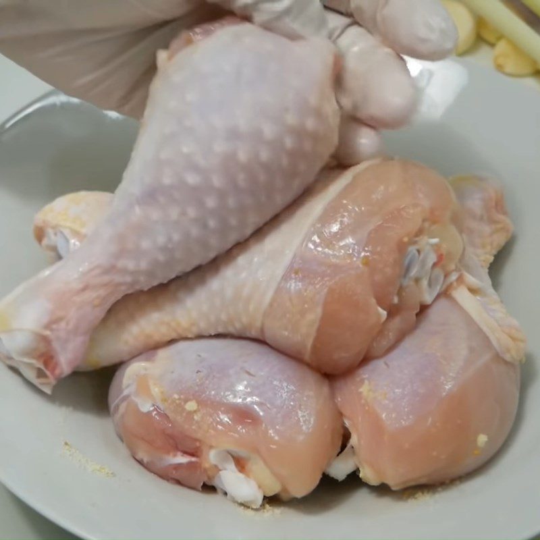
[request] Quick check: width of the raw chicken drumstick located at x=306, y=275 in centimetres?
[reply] I'd say 5 centimetres.
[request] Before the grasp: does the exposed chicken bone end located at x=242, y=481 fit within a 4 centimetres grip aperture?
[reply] Yes.
